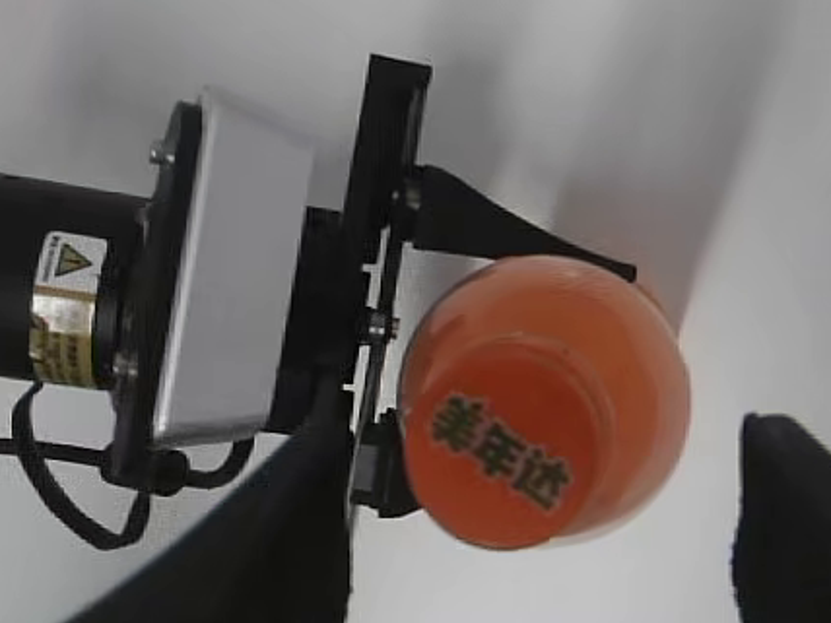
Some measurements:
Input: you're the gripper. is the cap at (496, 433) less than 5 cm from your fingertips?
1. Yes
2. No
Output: 1. Yes
